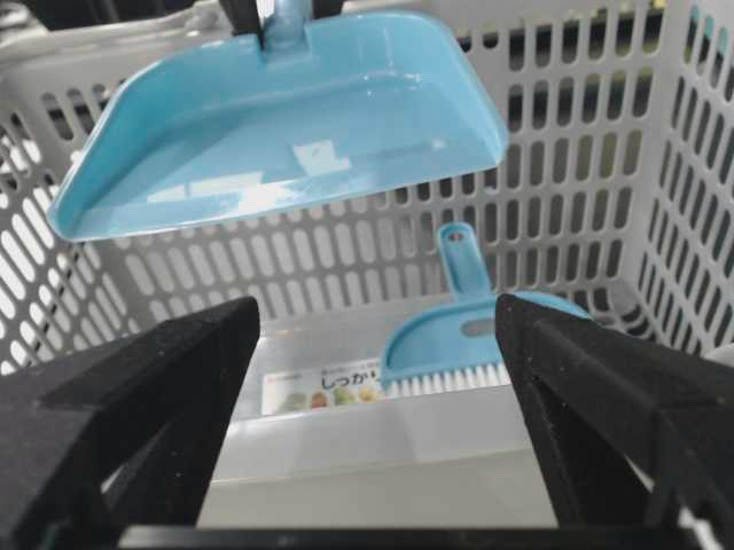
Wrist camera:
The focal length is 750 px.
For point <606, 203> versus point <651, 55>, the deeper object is point <606, 203>.
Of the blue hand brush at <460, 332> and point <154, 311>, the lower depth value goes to the blue hand brush at <460, 332>.
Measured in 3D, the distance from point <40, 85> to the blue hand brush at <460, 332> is 272 millimeters.
